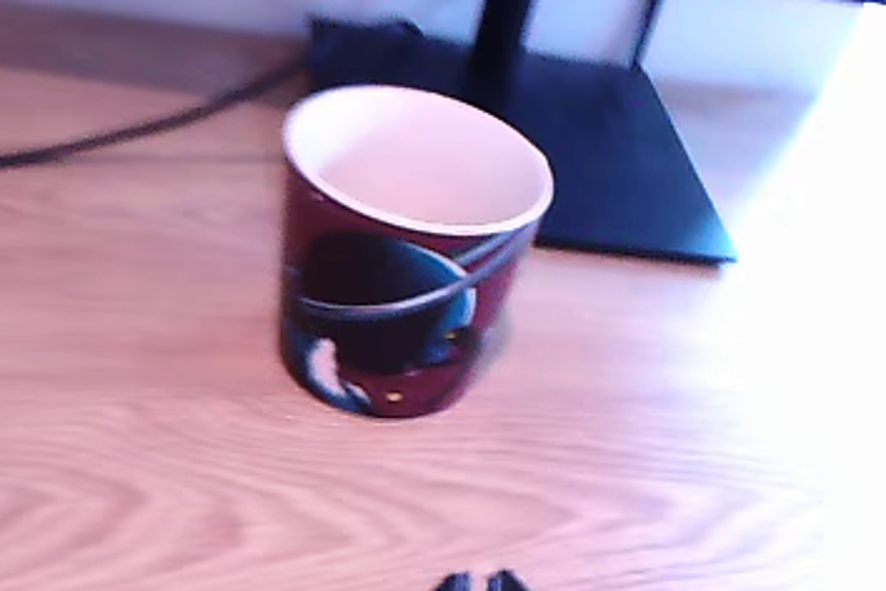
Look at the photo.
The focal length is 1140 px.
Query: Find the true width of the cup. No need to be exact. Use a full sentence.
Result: The width of the cup is 7 cm.
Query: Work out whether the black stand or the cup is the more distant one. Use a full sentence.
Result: Of the black stand and the cup, the one farther from the camera is the black stand.
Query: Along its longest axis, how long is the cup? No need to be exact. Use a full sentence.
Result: Based on the photo, the length of the cup is estimated at 11 cm.
